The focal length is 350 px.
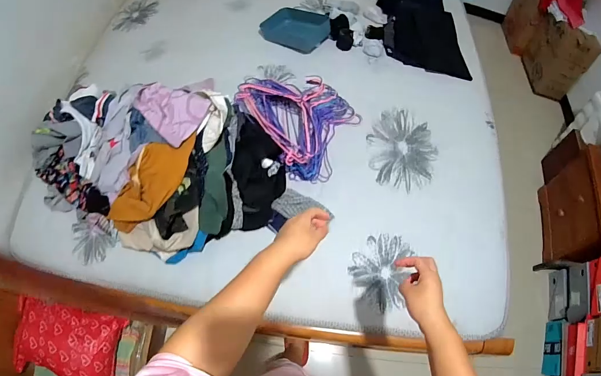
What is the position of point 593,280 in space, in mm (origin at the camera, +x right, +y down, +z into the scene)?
(1283, 328, 1089)

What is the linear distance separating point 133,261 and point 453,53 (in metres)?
1.436

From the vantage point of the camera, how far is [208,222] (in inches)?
36.48

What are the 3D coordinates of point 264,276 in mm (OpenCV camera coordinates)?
(-49, 123, 476)

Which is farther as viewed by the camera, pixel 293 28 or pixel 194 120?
pixel 293 28

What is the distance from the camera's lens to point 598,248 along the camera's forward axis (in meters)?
1.104

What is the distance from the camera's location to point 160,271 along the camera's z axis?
3.213ft

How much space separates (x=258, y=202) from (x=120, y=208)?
16.49 inches

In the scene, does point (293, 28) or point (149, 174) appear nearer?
point (149, 174)

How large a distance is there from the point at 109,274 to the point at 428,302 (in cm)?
95.3

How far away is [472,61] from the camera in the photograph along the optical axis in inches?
51.85

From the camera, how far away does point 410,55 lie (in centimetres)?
130.8

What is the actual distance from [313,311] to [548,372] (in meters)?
1.232

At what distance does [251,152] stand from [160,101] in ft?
0.948

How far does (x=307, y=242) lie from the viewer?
1.771 feet

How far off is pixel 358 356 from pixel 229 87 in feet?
3.846

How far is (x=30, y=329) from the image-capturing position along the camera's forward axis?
3.224 ft

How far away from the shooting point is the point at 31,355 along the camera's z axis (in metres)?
0.970

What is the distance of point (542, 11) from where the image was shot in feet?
5.294

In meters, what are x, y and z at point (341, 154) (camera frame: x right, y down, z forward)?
(0.132, -0.109, 1.131)
